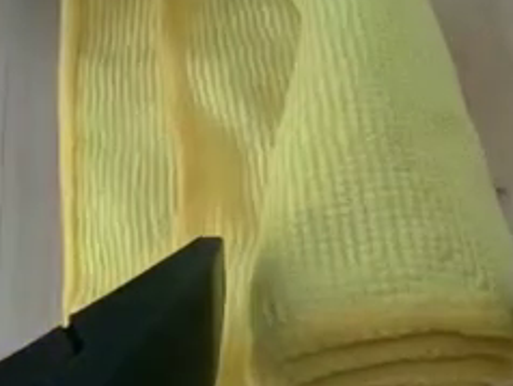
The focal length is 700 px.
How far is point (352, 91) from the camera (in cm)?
12.8
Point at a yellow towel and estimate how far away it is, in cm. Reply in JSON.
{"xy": [337, 87], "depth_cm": 12.9}
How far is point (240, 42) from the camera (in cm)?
17.2
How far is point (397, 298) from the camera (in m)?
0.105
